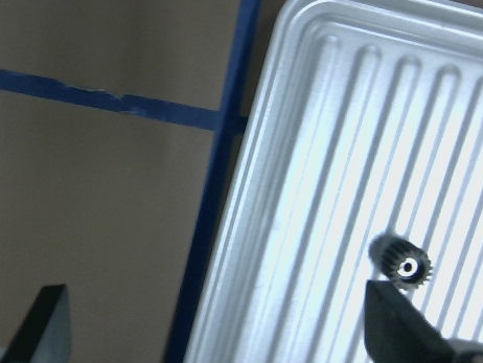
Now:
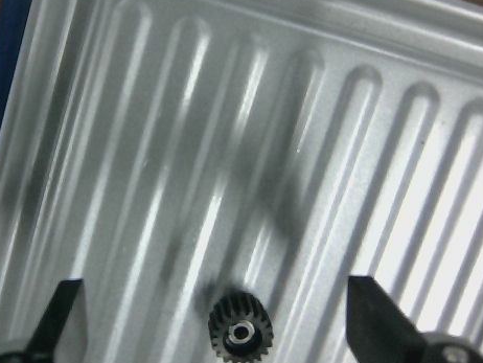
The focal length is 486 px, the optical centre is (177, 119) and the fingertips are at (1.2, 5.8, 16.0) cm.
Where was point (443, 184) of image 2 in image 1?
out of view
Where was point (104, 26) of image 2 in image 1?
[308, 57]
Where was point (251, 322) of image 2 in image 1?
[415, 259]
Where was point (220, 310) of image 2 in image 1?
[392, 253]
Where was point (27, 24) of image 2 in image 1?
[261, 58]
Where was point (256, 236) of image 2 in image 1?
[412, 202]
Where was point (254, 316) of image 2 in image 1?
[417, 255]
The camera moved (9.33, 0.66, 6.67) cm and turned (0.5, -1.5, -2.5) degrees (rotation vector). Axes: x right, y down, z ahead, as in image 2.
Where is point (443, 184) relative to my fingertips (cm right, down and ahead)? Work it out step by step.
Match in image 1: out of view, so can't triangulate
Depth ≈ 16.7 cm
Right of the camera = (x − centre x) × depth ÷ focal length = (443 − 177) × 16.7 ÷ 486 = 9.1 cm
Down from the camera = (y − centre y) × depth ÷ focal length = (184 − 119) × 16.7 ÷ 486 = 2.2 cm
Offset = (right, down, depth) − fingertips = (9.1, 2.2, 16.7) − (1.2, 5.8, 16.0) = (7.9, -3.6, 0.7) cm
Is that point where the fingertips would close? no
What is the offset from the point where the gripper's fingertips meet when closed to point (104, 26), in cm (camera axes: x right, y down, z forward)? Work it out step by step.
Match in image 1: (308, 57)
Lens distortion: small
Without the rotation = (308, 57) rotated by (-0.5, 1.5, 2.5) degrees = (324, 67)
Disparity in x = 324 − 104 = 220 px
Pixels from centre = 324 − 177 = 147 px
Depth = (focal length × move right − pixels from centre × move ahead) ÷ disparity = (486 × 9.33 − 147 × 6.67) ÷ 220 = (4534.38 − 980.49) ÷ 220 = 3553.89 ÷ 220 = 16.2 cm
Right of the camera = (x − centre x) × depth ÷ focal length = (104 − 177) × 16.2 ÷ 486 = -2.4 cm
Down from the camera = (y − centre y) × depth ÷ focal length = (26 − 119) × 16.2 ÷ 486 = -3.1 cm
Offset = (right, down, depth) − fingertips = (-2.4, -3.1, 16.2) − (1.2, 5.8, 16.0) = (-3.6, -8.9, 0.2) cm
Is that point where the fingertips would close? no
